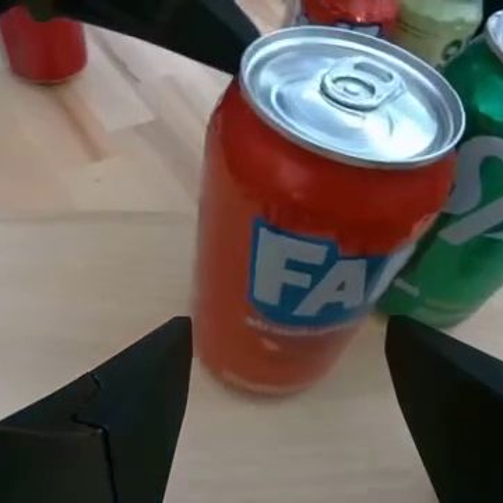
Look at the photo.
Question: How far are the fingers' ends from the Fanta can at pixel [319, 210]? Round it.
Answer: 0.03 metres

